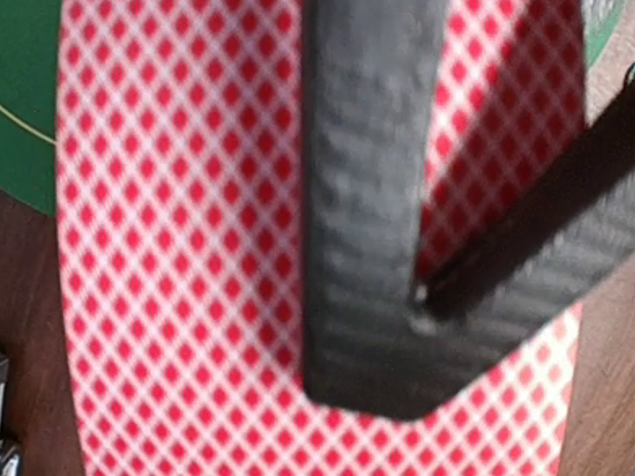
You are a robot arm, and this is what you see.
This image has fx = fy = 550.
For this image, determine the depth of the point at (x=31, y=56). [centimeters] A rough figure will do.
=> 25
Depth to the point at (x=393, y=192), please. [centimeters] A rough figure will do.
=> 4
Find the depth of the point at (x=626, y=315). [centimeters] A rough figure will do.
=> 27
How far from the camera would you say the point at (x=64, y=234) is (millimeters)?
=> 59
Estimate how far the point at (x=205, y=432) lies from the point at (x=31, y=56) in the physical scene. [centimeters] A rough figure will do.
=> 26
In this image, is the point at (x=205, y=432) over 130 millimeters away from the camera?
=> no
